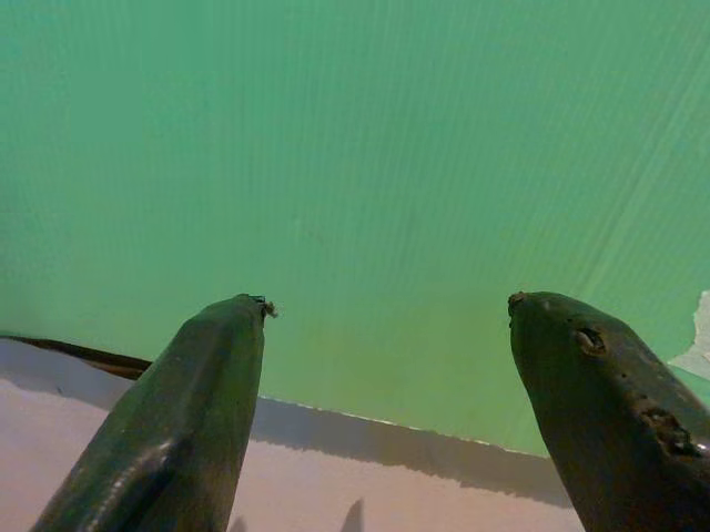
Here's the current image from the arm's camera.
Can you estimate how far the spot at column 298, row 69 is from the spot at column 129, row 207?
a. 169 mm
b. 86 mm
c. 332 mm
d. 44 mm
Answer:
b
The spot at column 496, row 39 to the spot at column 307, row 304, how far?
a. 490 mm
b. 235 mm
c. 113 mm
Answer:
c
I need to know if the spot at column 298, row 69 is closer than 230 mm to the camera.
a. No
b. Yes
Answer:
b
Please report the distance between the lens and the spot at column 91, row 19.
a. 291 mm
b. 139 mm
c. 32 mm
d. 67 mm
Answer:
b
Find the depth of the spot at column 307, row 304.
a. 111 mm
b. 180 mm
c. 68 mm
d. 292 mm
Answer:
b
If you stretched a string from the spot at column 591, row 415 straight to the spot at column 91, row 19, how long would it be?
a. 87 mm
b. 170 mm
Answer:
b
